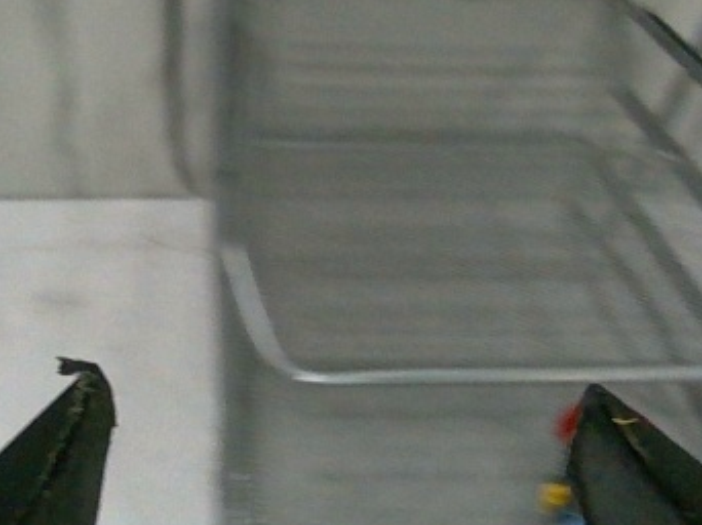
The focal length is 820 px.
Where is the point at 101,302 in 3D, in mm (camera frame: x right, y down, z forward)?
(-170, 28, 547)

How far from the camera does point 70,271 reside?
56.9 centimetres

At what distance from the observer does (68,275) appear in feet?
1.853

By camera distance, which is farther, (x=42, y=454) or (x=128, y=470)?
(x=128, y=470)

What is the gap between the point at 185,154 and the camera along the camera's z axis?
600mm

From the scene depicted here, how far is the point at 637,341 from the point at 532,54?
20.2 centimetres

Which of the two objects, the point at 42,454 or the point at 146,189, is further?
the point at 146,189

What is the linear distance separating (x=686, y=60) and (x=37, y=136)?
428 mm

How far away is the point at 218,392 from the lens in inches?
19.42

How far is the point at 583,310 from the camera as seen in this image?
0.570 metres

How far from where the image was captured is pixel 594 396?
10.2 centimetres

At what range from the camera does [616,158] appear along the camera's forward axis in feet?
1.936

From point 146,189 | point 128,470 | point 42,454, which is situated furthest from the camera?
point 146,189

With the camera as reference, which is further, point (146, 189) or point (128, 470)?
point (146, 189)

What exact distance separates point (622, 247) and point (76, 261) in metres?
0.386

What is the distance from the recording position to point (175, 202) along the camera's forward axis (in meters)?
0.640

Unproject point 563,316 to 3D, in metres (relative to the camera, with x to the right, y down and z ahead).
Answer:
(0.138, 0.035, 0.562)

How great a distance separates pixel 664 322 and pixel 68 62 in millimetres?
421

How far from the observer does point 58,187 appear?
61.6cm

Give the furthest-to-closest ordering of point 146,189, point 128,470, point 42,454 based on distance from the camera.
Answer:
point 146,189 > point 128,470 > point 42,454

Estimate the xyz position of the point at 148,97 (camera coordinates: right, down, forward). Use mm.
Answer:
(-143, -117, 563)

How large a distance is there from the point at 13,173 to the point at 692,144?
0.464 m

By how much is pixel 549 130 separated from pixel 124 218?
328 mm
